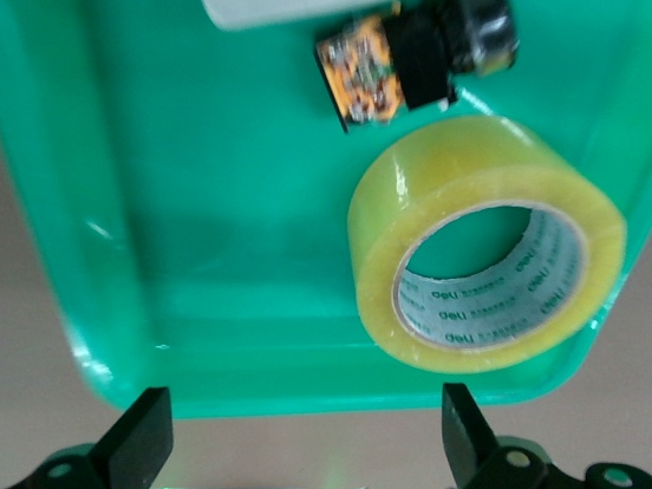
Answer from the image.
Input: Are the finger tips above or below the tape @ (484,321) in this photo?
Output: Below
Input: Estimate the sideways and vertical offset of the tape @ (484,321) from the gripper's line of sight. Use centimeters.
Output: Right: 8.3cm; up: 0.7cm
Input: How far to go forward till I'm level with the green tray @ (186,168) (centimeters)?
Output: 4.5cm
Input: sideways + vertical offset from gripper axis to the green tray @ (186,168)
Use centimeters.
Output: Left: 5.7cm; up: 8.2cm
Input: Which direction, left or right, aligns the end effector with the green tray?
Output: Left
